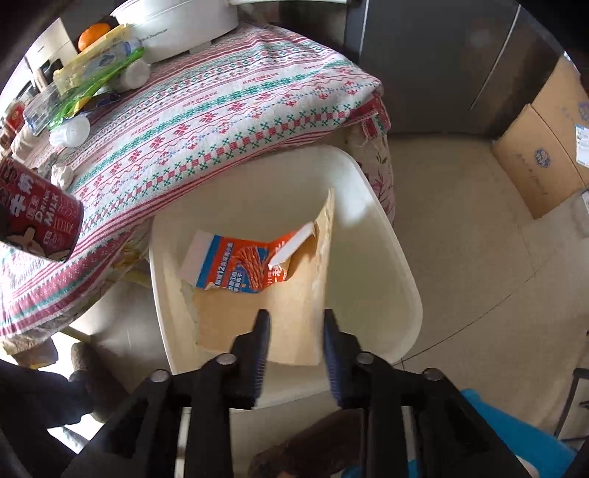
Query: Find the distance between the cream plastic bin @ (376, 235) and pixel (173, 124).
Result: 231 mm.
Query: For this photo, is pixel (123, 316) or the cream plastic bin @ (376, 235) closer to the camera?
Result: The cream plastic bin @ (376, 235).
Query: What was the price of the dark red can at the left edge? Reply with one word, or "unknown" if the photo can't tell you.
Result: Unknown
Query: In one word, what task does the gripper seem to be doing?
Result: Decluttering
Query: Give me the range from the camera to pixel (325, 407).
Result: 379 mm.
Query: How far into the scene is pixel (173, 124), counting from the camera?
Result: 176 mm.
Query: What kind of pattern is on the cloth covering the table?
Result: Red and green patterned stripes
